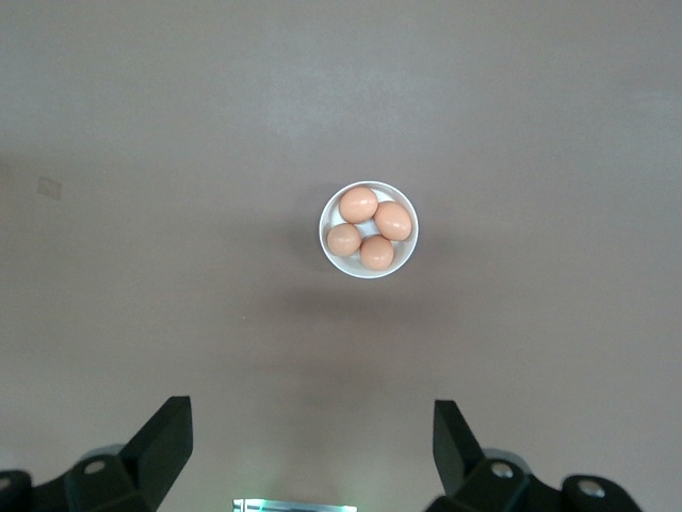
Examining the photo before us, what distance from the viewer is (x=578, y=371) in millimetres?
594

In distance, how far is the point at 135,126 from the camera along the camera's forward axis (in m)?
0.514

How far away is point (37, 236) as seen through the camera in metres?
0.550

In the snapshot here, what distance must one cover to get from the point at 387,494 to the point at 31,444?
1.839 ft

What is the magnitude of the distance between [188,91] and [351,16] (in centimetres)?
21.6

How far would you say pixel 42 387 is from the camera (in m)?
0.609

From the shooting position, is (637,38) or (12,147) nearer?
(637,38)

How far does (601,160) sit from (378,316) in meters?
0.351

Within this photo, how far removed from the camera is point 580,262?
1.816 ft

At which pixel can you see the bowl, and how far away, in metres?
[369,230], 0.528 metres

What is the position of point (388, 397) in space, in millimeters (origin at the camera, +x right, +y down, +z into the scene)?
(66, 206, 608)

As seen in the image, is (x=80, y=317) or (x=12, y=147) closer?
(x=12, y=147)

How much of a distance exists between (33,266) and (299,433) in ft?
1.463

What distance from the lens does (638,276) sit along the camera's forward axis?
558mm

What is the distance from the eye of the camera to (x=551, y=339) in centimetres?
58.2

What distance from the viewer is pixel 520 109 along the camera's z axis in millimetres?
505

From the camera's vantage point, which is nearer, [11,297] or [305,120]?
[305,120]

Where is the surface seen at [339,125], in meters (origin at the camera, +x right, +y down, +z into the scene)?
(-0.005, -0.164, 0.512)
